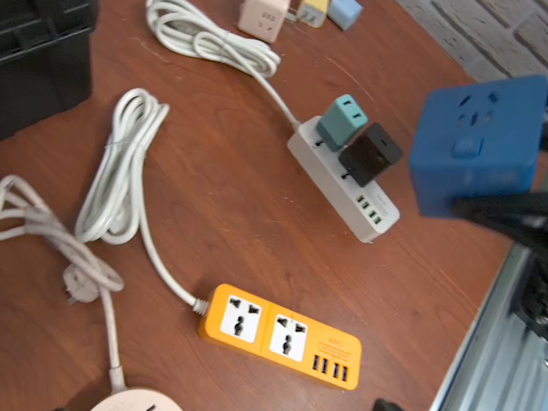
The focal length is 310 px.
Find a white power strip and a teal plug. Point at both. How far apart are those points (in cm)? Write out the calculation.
White power strip: pixel (368, 211), depth ~ 37.0 cm
Teal plug: pixel (343, 118), depth ~ 35.1 cm
Offset in the image plane ~ 10.3 cm
Depth offset = 37.0 - 35.1 = 1.9 cm
Straight-line distance = sqrt(offset in the image plane**2 + depth offset**2) = sqrt(10.3**2 + 1.9**2) = 10.5 cm
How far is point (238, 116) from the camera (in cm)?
39.9
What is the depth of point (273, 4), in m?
0.414
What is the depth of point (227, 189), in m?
0.363
